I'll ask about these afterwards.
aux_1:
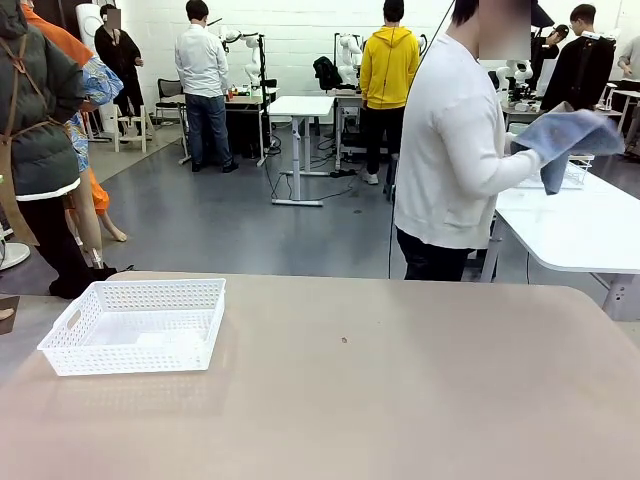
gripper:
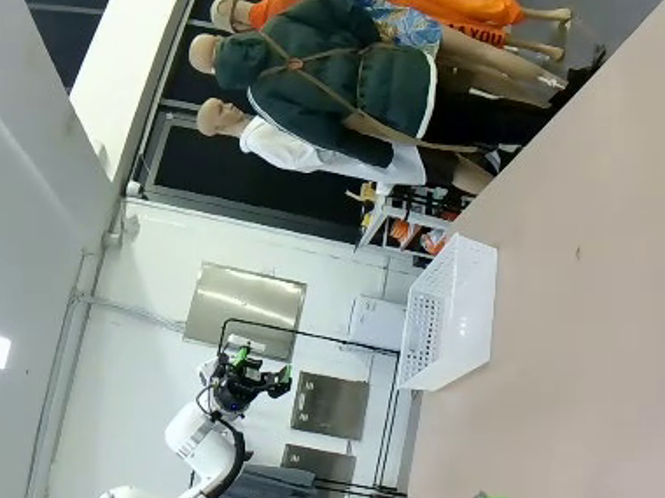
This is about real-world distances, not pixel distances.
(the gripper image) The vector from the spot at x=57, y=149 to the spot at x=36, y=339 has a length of 1.01 meters.
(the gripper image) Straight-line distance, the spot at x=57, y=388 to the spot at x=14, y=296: 0.89 meters.
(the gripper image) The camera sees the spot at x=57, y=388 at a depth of 3.45 meters.
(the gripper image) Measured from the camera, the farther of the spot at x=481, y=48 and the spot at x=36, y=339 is the spot at x=36, y=339.
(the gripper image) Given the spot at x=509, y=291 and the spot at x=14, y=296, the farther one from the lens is the spot at x=14, y=296.
